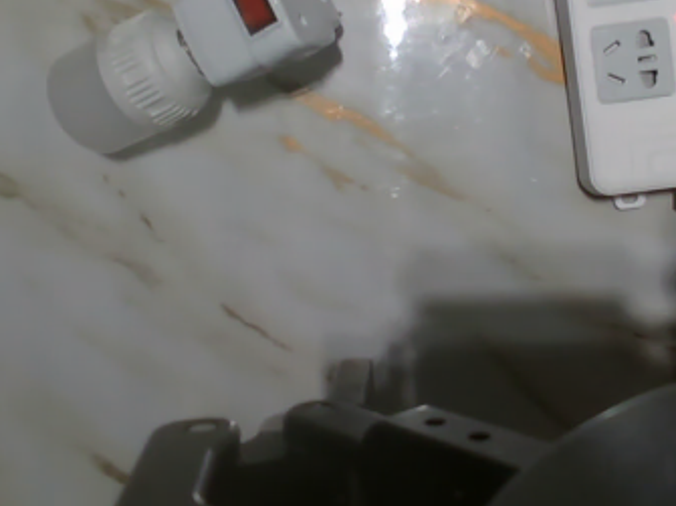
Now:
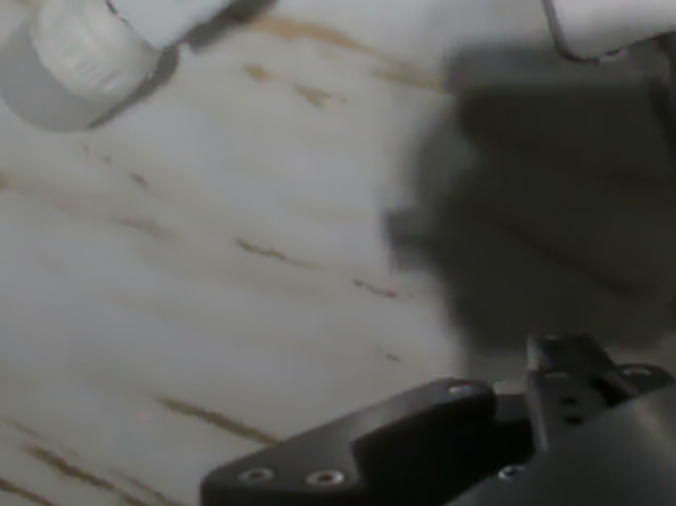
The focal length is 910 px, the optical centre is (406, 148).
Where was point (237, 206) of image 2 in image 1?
[234, 269]
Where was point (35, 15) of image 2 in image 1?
[102, 36]
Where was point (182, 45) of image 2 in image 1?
[228, 98]
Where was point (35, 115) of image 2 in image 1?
[73, 125]
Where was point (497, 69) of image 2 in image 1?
[517, 192]
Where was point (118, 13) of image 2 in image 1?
[185, 44]
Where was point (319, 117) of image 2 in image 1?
[337, 200]
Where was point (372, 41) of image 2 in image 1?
[405, 138]
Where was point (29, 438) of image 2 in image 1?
out of view
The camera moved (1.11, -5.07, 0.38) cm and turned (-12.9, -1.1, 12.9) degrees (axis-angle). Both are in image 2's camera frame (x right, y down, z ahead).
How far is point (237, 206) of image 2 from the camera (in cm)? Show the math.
In image 1: (234, 269)
Lens distortion: small
Corrected for the turn = (234, 269) rotated by (12.9, 1.1, -12.9) degrees = (261, 98)
Parallax in y = 98 - 206 = -108 px
Pixels from centre = 98 - 148 = -50 px
Depth = (focal length × move down - pixels from centre × move ahead) / parallax = (910 × (-5.07) - (-50) × 0.38) / (-108) = (-4613.7 - (-19)) / (-108) = -4594.7 / (-108) = 42.5 cm
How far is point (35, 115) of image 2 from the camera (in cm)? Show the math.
In image 1: (73, 125)
Lens distortion: small
Corrected for the turn = (73, 125) rotated by (12.9, 1.1, -12.9) degrees = (66, -7)
Parallax in y = -7 - 115 = -122 px
Pixels from centre = -7 - 148 = -155 px
Depth = (focal length × move down - pixels from centre × move ahead) / parallax = (910 × (-5.07) - (-155) × 0.38) / (-122) = (-4613.7 - (-58.9)) / (-122) = -4554.8 / (-122) = 37.3 cm
